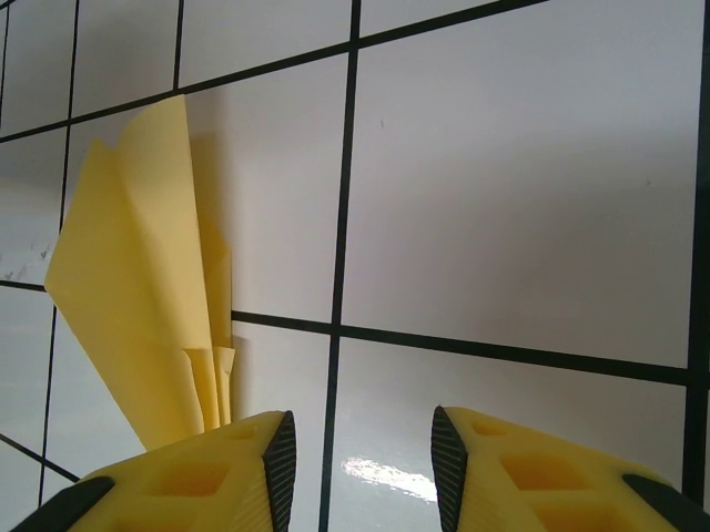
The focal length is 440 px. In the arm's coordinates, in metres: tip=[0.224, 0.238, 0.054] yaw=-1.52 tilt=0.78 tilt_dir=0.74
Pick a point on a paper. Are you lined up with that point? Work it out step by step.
Paper: pixel (139, 279)
Where the gripper would land if it went straight down: (443, 398)
Gap right in the picture ≈ -0.123 m
Gap up in the picture ≈ 0.042 m
Picture right, in the arm's axes = (cos(yaw), sin(yaw)) = (cos(-1.52), sin(-1.52)) = (0.051, -0.999)
Picture up, in the arm's axes = (-sin(yaw), cos(yaw)) = (0.999, 0.051)
Move = gap right × picture right + gap up × picture up = -0.123 × (0.051, -0.999) + 0.042 × (0.999, 0.051) = (0.036, 0.125) m
New position = tip + move = (0.224, 0.238) + (0.036, 0.125) = (0.260, 0.363) m
Distance to move = √(0.036² + 0.125²) = 0.130 m
Lined up (within 0.02 m)? 0.130 ≥ 0.02, so no
